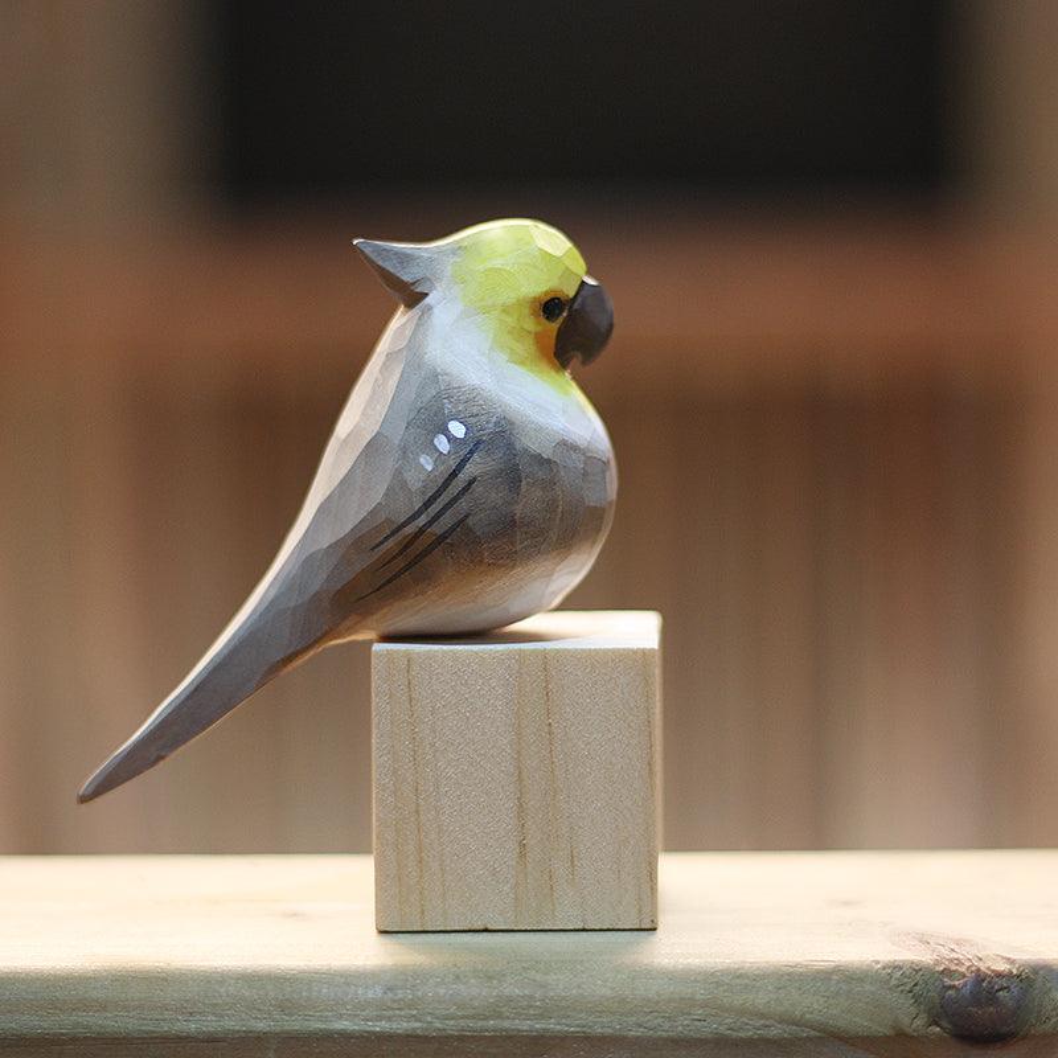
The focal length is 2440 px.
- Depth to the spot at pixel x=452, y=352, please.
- 33.8 centimetres
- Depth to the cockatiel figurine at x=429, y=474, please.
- 33.1 centimetres
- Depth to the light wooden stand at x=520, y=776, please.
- 33.0 centimetres
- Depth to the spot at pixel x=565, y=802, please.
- 33.1 centimetres
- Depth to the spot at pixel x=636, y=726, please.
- 33.0 centimetres
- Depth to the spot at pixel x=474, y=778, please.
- 33.0 centimetres
